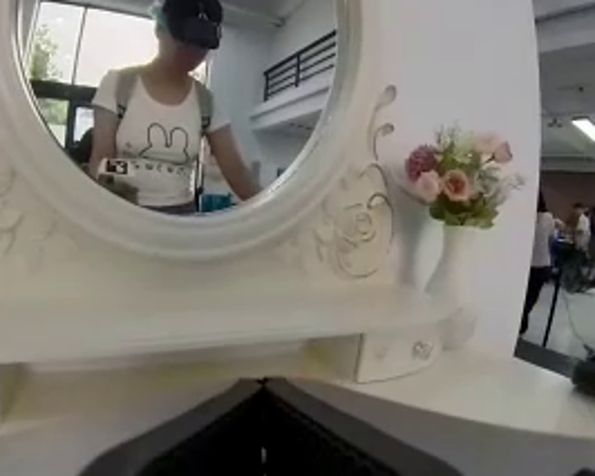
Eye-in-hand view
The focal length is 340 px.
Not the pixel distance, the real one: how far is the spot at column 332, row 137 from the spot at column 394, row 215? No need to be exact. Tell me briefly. Around 18 centimetres.
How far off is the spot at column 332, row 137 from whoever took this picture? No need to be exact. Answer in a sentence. I'd estimate 47 centimetres.
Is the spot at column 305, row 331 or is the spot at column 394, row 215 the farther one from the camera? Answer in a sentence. The farther one is the spot at column 394, row 215.
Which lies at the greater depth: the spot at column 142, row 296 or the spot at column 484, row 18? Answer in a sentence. The spot at column 484, row 18 is more distant.
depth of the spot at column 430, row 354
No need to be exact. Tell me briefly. Roughly 46 centimetres from the viewpoint.
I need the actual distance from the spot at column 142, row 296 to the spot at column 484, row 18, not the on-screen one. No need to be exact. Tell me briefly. Roughly 93 centimetres.
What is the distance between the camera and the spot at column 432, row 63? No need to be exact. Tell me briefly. About 57 centimetres.
